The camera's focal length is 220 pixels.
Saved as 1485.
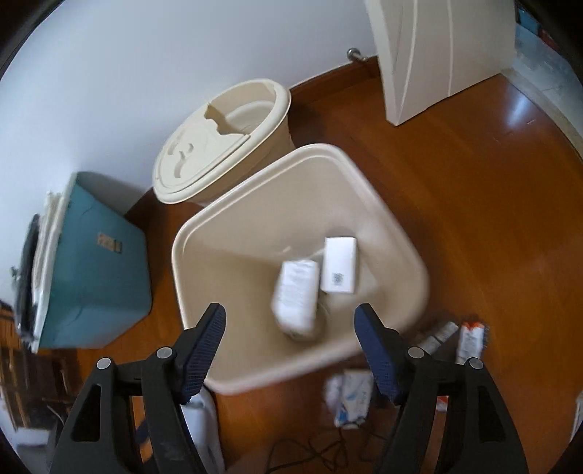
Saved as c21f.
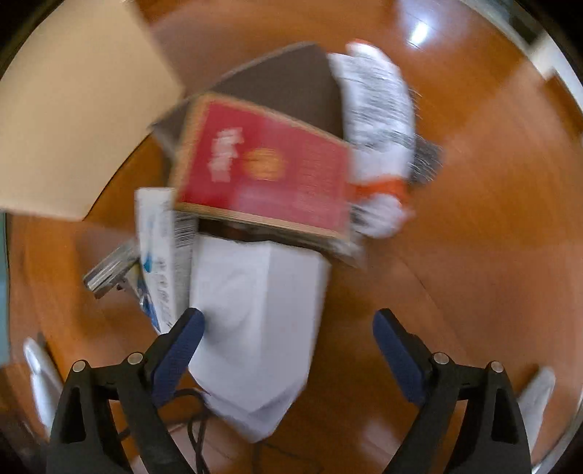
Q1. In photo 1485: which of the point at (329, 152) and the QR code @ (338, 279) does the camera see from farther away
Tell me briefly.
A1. The QR code @ (338, 279), I'd say.

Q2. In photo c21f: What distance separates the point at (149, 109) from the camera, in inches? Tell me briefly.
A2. Estimated at 6.2 in.

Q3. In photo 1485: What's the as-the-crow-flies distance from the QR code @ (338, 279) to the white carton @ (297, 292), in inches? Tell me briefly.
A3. Roughly 3.0 in.

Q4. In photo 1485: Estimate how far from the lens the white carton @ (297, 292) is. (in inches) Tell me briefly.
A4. Roughly 14.0 in from the viewpoint.

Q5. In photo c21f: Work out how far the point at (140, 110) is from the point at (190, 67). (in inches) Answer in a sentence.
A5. The distance is about 3.8 in.

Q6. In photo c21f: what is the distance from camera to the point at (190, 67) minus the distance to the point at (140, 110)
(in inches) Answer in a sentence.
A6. The point at (190, 67) is farther by 1.5 in.

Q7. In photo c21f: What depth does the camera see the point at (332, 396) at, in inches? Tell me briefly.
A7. Looks like 6.1 in.

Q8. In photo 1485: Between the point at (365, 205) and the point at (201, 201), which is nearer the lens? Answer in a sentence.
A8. The point at (365, 205) is nearer the lens.

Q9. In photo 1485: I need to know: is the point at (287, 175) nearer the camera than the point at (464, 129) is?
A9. Yes

